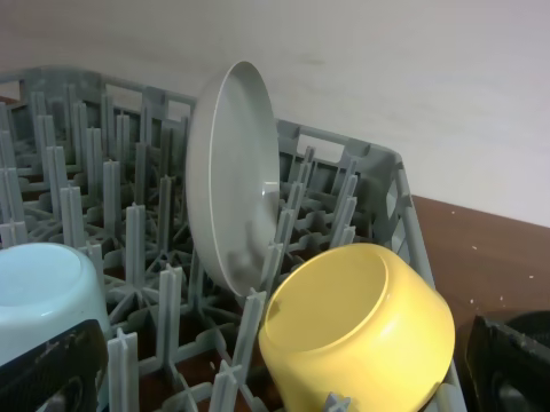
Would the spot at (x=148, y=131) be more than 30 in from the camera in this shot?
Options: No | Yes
No
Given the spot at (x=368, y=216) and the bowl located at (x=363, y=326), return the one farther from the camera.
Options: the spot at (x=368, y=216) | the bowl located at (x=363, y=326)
the spot at (x=368, y=216)
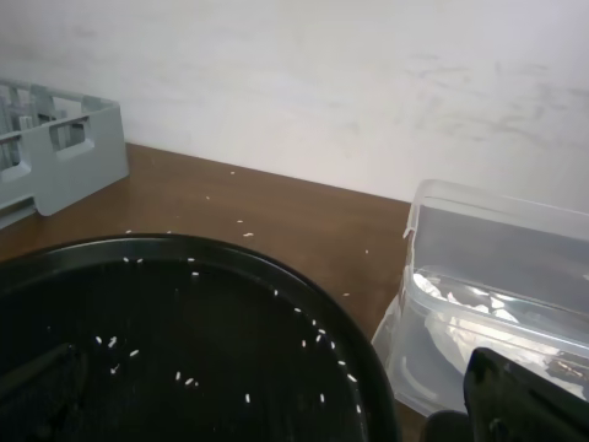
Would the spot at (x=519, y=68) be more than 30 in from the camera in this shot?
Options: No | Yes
No
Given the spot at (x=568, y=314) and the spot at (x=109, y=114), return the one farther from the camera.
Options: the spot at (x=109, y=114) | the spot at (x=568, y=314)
the spot at (x=109, y=114)
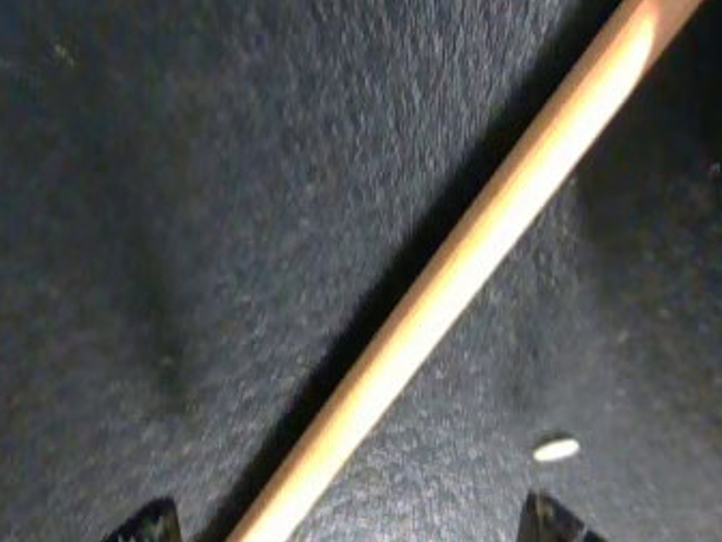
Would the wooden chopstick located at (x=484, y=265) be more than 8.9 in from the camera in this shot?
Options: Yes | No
No
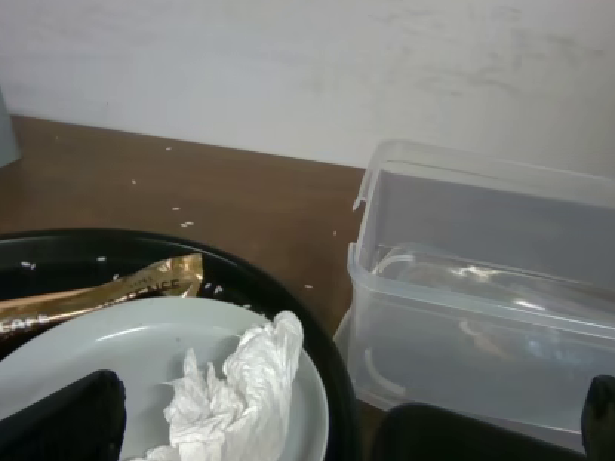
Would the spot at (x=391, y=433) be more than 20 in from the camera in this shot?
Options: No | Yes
No
